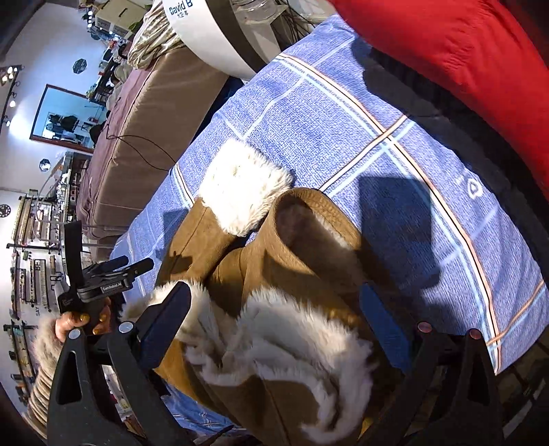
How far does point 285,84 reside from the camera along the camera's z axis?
29.6 centimetres

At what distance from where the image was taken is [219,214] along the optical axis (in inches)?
11.17

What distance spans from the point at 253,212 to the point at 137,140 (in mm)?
1015

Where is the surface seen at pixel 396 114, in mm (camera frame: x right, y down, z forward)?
(160, -141, 215)

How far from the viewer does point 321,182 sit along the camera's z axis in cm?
27.0

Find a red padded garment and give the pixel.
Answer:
[452,58]

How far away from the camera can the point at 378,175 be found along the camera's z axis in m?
0.231

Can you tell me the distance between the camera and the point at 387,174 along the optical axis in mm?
225

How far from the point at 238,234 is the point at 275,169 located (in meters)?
0.097

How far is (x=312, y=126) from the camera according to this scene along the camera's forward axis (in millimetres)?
277

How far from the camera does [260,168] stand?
0.277 meters

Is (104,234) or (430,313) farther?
(104,234)

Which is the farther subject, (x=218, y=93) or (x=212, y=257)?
(x=218, y=93)

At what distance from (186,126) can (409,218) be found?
118.0 centimetres

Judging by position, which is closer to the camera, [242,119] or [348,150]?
[348,150]

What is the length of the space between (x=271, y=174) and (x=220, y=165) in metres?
0.091

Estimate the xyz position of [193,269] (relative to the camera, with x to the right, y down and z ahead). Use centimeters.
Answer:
(-11.8, 6.9, 29.1)

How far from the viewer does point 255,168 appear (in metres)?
0.279
